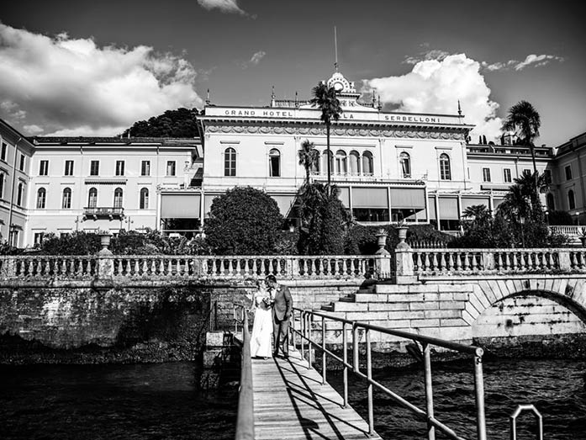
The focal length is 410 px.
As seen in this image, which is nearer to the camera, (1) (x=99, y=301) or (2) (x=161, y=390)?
(2) (x=161, y=390)

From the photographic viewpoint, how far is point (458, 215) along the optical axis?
38582mm

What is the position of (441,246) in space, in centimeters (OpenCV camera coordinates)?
(898, 157, 2486)

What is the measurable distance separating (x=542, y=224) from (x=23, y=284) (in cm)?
2862

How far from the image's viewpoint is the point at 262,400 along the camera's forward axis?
596 cm

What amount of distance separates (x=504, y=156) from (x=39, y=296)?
5432 cm

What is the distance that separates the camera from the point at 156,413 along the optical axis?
9.08 meters

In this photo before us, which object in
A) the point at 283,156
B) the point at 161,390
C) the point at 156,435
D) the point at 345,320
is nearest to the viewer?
the point at 345,320

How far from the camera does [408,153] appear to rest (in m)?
45.2

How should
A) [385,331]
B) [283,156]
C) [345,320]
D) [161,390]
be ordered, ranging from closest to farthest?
[385,331]
[345,320]
[161,390]
[283,156]

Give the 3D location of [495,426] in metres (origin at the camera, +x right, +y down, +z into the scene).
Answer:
(3.82, 3.90, 7.79)

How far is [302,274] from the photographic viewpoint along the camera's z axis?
15.8 meters

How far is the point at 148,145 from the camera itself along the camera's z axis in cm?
4613

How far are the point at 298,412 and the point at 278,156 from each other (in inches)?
1539

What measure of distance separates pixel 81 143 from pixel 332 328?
43.3m

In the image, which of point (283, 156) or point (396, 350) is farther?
point (283, 156)

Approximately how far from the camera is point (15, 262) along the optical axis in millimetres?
14882

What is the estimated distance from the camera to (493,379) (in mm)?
11116

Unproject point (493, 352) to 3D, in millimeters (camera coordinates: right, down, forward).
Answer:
(6584, 4371, 13588)

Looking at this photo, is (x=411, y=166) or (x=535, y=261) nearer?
(x=535, y=261)

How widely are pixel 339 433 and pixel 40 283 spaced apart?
44.7ft

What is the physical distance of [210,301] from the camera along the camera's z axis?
584 inches

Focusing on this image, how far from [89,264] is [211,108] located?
101ft
